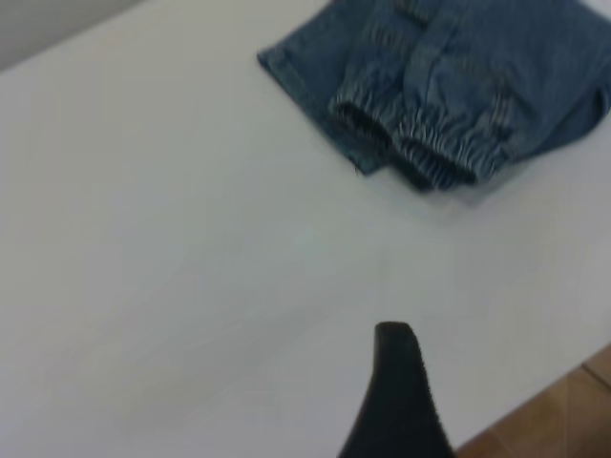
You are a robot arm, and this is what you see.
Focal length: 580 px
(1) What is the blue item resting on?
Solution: The blue item is resting on a white tabletop.
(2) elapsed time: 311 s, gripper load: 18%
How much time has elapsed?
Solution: 311 s
(3) Tell me if pixel 220,366 is farther away than pixel 294,132. Answer in JSON.
Solution: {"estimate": false}
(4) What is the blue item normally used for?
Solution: Wearing as clothing
(5) How far is pixel 558,149 from where the picture was taken (cm)? Roughly is fine. Answer in JSON.
Solution: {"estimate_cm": 55}
(6) How far are the pants at 449,86 and pixel 558,149 from each other (cm)? Roughly is fine. Answer in JSON.
Solution: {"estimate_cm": 12}
(7) What's the depth of the pants at 449,86 in this frame (cm)? Roughly is fine. Answer in JSON.
Solution: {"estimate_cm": 52}
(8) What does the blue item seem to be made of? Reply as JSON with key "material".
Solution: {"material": "denim-like fabric"}
